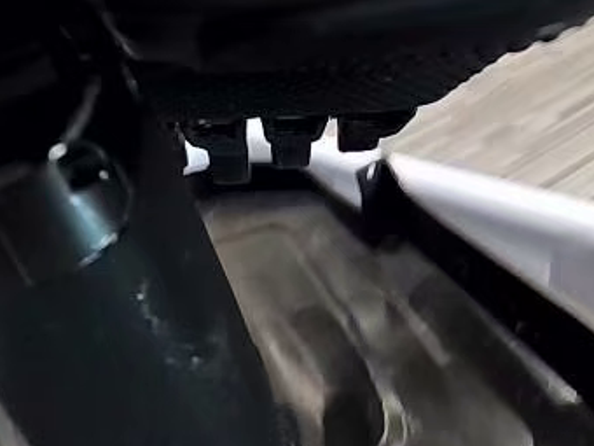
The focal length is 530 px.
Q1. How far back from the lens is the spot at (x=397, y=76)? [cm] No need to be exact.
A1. It's about 7 cm away.

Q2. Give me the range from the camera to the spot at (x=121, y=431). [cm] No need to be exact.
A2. Approximately 6 cm.

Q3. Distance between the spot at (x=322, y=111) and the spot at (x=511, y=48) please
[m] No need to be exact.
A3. About 0.02 m.

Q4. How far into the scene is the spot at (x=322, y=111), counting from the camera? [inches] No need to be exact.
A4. Maybe 3 in.

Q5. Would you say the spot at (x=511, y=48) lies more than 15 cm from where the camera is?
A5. No.

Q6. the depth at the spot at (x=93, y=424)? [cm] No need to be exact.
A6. I'd say 6 cm.

